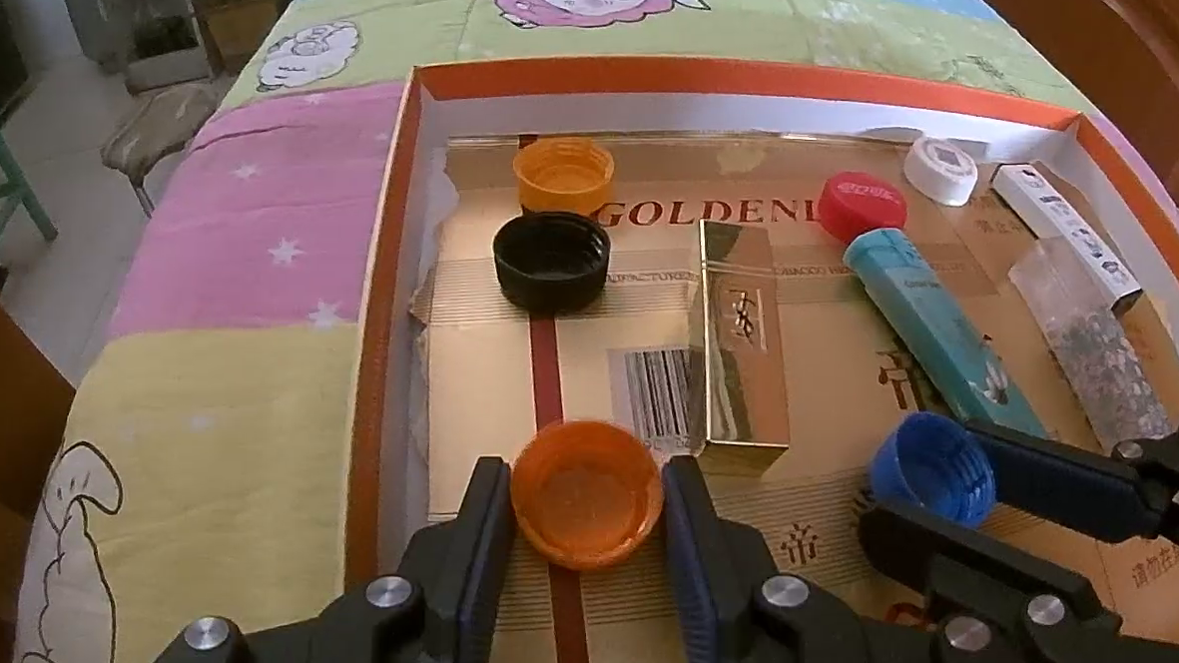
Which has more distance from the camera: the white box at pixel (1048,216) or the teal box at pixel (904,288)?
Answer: the white box
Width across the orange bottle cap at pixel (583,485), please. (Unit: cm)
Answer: approx. 3.0 centimetres
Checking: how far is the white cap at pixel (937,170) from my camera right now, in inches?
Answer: approx. 7.9 inches
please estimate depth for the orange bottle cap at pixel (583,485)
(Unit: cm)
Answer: approx. 12.2 centimetres
